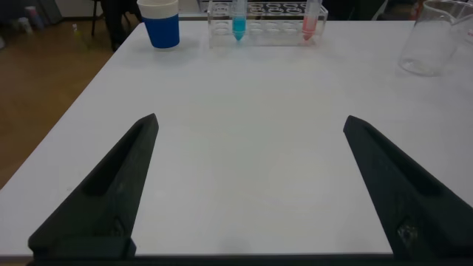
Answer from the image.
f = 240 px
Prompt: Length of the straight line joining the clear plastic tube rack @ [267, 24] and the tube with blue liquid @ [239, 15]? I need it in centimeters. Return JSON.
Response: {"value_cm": 7.6}

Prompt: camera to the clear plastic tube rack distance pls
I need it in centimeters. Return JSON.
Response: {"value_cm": 51.3}

